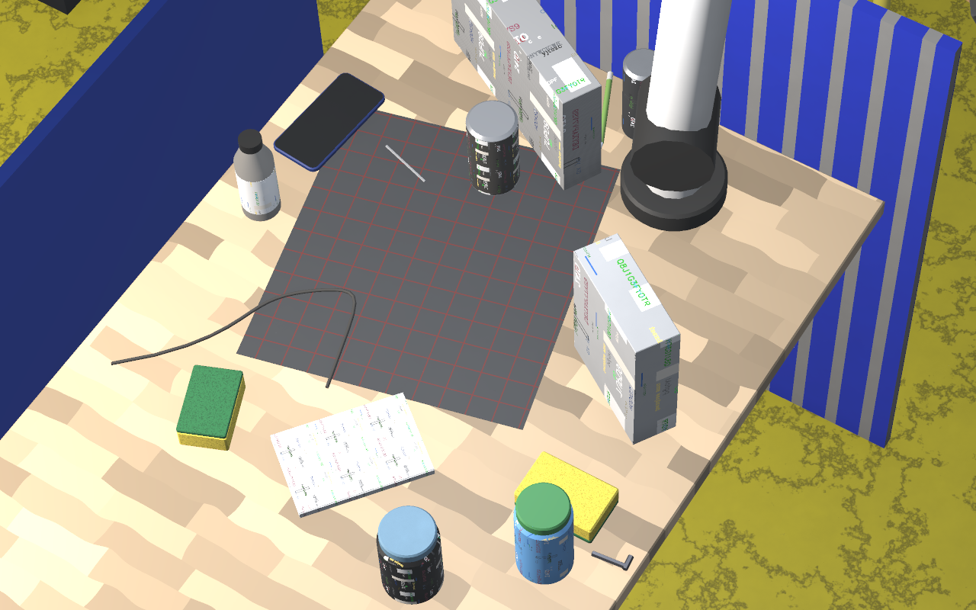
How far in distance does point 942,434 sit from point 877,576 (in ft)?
0.91

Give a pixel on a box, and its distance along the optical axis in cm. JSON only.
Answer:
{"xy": [536, 81], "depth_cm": 331.0}

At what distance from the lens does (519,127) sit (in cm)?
345.7

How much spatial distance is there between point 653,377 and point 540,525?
9.22 inches

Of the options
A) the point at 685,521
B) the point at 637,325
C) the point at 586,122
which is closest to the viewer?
the point at 637,325

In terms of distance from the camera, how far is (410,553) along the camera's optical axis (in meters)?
2.98

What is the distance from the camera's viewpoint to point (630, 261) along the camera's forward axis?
10.140 feet

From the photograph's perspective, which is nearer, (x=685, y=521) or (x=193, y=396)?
(x=193, y=396)

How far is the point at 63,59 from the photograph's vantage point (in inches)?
181.16

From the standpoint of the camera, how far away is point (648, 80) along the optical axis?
330.0 cm

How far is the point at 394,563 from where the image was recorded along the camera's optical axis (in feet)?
9.84

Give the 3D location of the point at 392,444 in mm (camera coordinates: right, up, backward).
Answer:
(-116, -168, -3190)

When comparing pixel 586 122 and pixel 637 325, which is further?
pixel 586 122

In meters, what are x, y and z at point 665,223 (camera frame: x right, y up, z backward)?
(0.225, 0.103, -3.348)

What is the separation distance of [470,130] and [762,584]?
3.372 feet

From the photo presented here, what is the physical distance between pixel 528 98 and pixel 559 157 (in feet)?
0.28

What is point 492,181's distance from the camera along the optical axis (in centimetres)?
337.5

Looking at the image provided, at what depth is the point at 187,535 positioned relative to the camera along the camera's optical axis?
3.14m
